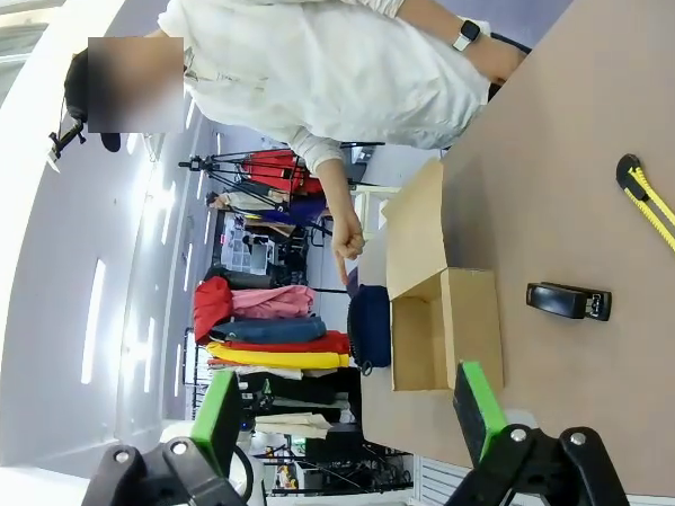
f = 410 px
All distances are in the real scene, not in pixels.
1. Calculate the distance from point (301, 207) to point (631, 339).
415.0 centimeters
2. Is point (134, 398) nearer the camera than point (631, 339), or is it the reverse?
point (631, 339)
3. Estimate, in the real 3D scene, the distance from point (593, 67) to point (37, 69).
272.1 centimeters
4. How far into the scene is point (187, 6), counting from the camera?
58.2 centimeters
